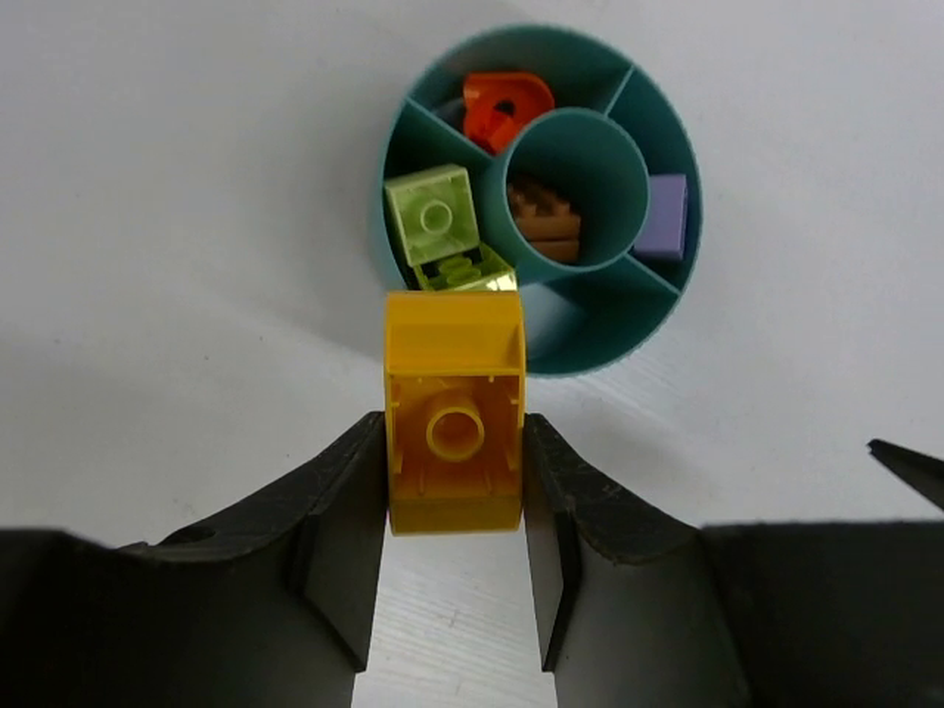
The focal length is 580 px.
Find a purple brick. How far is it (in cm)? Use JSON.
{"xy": [667, 217], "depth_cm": 24.5}
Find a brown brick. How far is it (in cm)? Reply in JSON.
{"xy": [543, 221], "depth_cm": 25.0}
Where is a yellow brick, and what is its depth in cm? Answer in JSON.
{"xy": [453, 428], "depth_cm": 14.0}
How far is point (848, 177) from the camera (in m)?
0.407
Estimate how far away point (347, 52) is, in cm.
30.7
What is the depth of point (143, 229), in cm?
28.5
